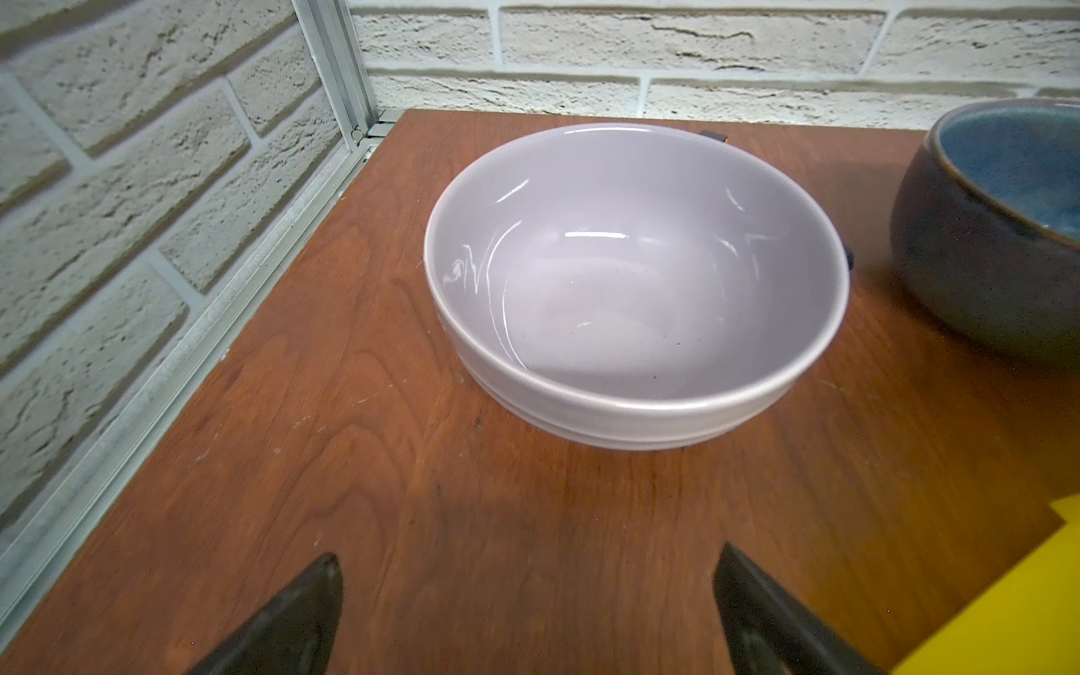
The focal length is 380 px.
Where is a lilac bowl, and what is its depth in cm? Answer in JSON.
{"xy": [635, 265], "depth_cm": 20.8}
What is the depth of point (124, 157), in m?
0.215
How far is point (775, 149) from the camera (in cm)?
30.8
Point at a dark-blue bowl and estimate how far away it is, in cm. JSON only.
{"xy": [962, 221], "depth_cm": 16.1}
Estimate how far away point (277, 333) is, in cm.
21.8
